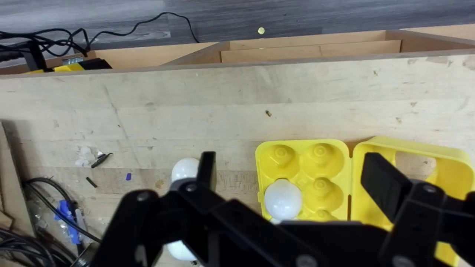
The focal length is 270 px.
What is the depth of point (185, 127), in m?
0.351
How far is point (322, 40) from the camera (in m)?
0.994
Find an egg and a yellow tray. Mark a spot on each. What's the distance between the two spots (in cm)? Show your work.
Egg: pixel (282, 194), depth ≈ 30.6 cm
Yellow tray: pixel (312, 162), depth ≈ 33.3 cm
Offset across the image ≈ 5.2 cm
Depth offset = 33.3 − 30.6 = 2.7 cm
Distance = √(offset across the image² + depth offset²) = √(5.2² + 2.7²) = 5.9 cm
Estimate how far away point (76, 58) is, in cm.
64.3
